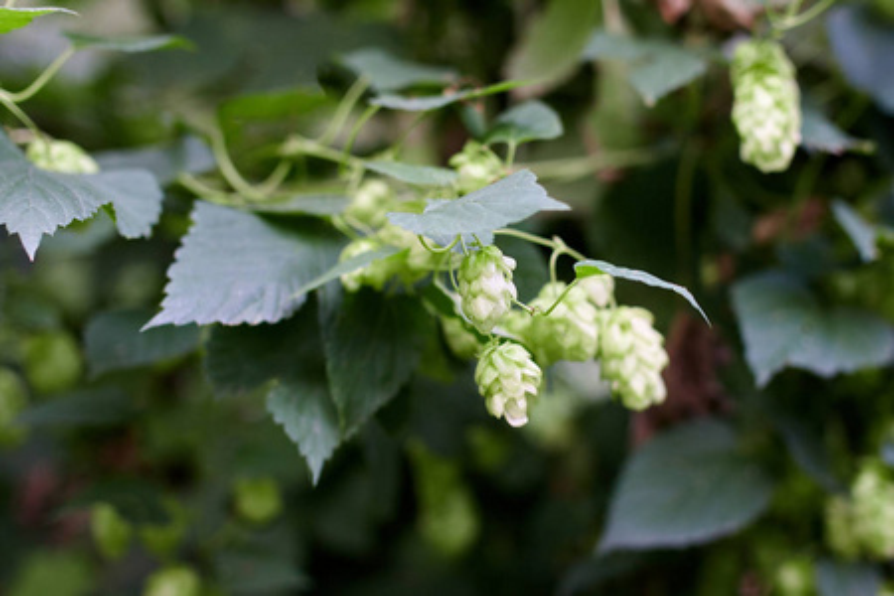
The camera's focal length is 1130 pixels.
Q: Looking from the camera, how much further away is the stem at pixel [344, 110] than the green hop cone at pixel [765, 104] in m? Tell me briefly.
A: Roughly 0.074 meters.
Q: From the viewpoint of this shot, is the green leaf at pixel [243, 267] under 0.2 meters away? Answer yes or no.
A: no
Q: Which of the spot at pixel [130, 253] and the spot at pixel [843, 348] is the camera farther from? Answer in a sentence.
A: The more distant is the spot at pixel [130, 253].
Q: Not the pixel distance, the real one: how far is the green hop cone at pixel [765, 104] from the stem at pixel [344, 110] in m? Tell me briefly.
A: ~0.154 meters
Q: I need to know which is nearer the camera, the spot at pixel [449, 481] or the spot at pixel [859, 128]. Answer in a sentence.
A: That's the spot at pixel [859, 128].
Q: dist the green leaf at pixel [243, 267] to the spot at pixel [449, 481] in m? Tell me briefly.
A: approx 0.239 meters
